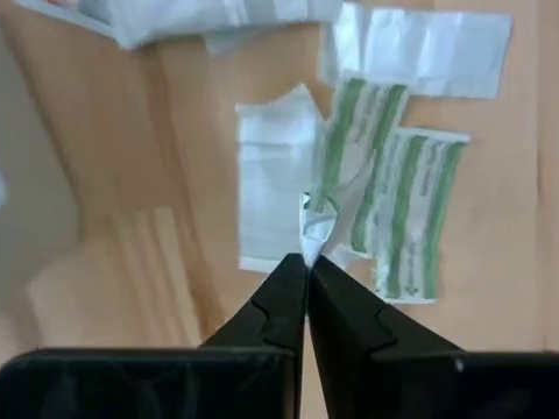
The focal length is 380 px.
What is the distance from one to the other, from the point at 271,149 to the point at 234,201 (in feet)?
0.105

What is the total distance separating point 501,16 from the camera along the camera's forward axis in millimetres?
161

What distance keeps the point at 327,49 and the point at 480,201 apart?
3.97 inches

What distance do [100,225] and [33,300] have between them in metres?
0.059

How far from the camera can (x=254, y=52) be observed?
165mm

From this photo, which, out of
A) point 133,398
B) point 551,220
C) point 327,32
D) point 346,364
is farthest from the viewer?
point 551,220

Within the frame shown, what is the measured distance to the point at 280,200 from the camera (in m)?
0.174

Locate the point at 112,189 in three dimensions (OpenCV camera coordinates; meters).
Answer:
(-0.081, -0.010, 0.181)

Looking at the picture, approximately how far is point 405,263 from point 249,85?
11.1 cm

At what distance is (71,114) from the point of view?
0.567 ft

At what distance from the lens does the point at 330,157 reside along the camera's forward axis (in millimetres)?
166

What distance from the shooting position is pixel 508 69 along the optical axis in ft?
0.546

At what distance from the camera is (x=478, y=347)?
0.200 meters

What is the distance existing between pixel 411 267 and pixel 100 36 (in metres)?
0.178

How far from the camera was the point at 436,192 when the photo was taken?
6.89 inches

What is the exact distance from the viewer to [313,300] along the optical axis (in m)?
0.090

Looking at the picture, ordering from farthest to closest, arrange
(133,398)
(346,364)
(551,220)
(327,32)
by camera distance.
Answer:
(551,220) > (327,32) > (346,364) > (133,398)

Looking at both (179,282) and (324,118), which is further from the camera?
(179,282)

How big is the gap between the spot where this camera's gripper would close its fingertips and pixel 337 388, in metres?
0.038

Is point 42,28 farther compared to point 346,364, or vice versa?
point 42,28

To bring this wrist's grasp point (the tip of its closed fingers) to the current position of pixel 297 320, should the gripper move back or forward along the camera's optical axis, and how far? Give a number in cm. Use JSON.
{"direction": "back", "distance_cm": 4.2}

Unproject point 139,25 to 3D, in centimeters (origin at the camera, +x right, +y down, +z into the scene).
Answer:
(-5.9, -7.7, 15.7)

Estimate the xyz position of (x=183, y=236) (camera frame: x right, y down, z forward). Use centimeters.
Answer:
(-4.8, 1.4, 18.6)

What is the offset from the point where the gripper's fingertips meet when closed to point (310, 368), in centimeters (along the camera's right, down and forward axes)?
(0.8, 6.6, 9.3)

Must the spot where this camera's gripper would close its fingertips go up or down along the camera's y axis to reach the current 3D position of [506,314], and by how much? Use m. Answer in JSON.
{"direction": "down", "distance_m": 0.034}

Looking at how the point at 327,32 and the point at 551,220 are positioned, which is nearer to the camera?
the point at 327,32

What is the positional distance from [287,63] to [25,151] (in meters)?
0.116
